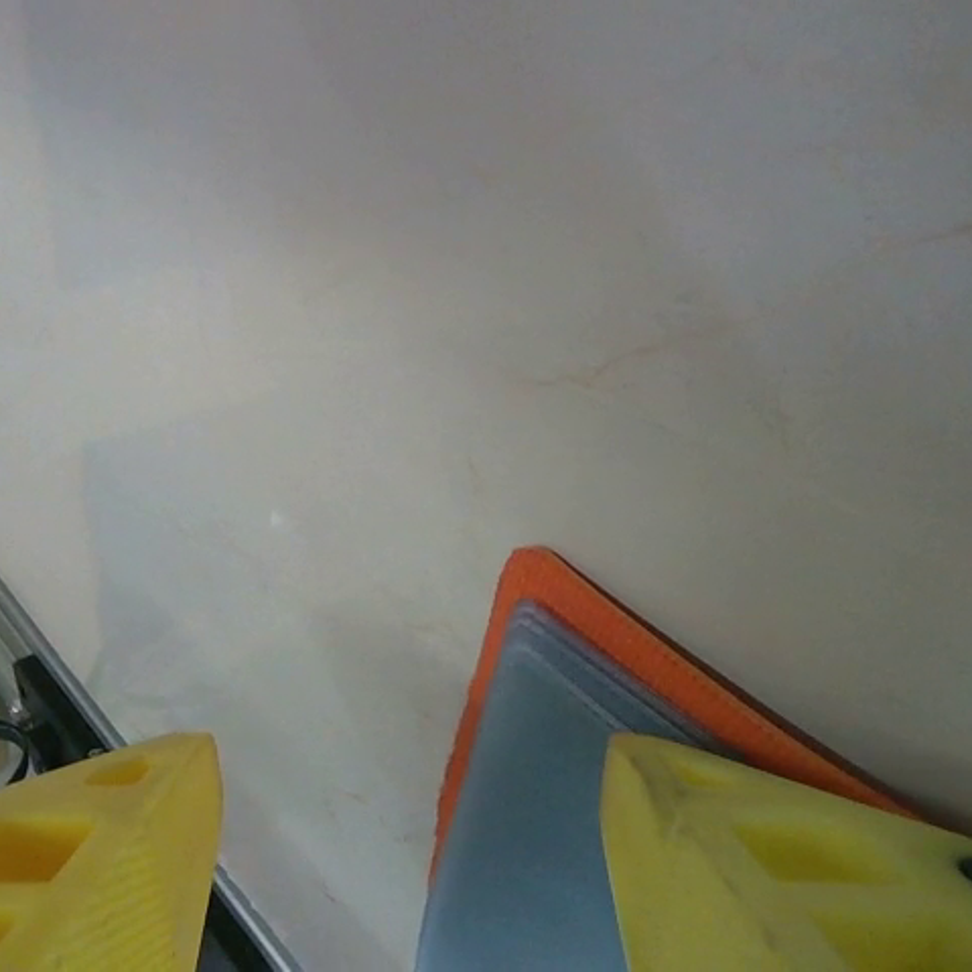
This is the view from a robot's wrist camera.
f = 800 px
To grasp the holder at x=567, y=749, the jaws have to slide right.
